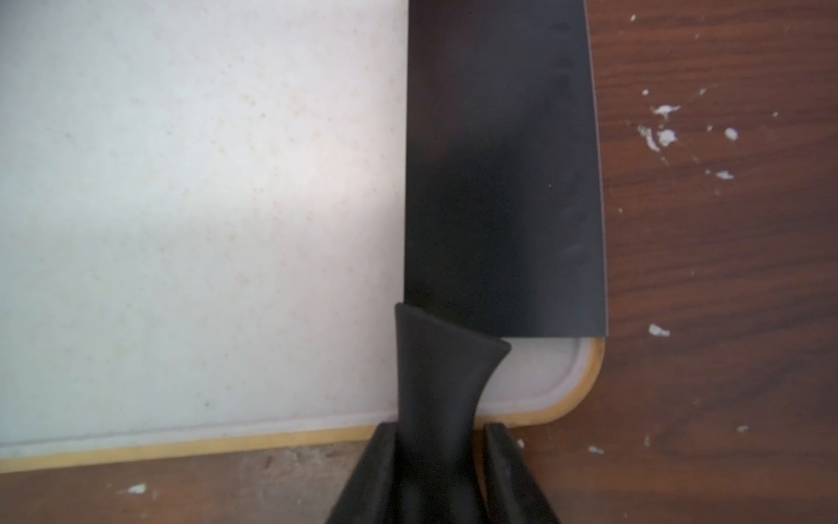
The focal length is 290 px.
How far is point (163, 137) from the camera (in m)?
0.113
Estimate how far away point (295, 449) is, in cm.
10.3
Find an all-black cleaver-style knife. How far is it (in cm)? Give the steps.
Pixel: (504, 252)
Edges: (406, 168), (599, 168)
Size in pixels = 599 - 406 = 193 px
Actual size ≈ 6.7 cm
Depth = focal length · actual size / size in pixels = 290 · 6.7 / 193 = 10.1 cm
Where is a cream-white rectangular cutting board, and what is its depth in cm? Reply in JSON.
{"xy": [202, 128], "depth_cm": 11.3}
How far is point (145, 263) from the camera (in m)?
0.108
